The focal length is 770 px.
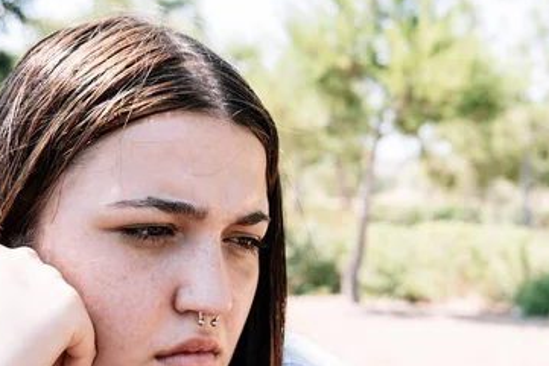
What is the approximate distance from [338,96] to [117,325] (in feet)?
42.4

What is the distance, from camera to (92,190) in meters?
1.21

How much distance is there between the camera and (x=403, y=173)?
6942 cm

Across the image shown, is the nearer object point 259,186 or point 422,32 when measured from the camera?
point 259,186

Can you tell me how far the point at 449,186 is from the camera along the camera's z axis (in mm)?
40282

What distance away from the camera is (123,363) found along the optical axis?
1.17 metres

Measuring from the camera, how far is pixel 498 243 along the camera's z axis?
1437 cm

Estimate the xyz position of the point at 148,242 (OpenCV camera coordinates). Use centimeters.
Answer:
(-19, 9, 120)

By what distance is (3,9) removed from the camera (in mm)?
9103

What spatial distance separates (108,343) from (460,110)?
41.0ft

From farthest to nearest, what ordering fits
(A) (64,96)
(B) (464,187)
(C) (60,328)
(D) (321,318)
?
(B) (464,187)
(D) (321,318)
(A) (64,96)
(C) (60,328)

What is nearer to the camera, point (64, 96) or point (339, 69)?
point (64, 96)

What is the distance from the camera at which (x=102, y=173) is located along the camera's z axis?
121cm

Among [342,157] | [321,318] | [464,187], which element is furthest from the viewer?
[464,187]

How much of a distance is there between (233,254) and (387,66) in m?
12.3

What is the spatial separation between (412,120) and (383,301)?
12.2 feet

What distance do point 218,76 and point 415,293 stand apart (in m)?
13.9

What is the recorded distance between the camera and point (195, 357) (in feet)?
3.89

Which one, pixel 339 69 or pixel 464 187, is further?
pixel 464 187

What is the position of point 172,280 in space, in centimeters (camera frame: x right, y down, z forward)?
(-16, 15, 119)

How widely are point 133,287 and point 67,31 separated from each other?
1.68ft

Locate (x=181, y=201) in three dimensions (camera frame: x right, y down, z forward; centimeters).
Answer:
(-14, 3, 119)

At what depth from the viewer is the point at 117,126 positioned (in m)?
1.24
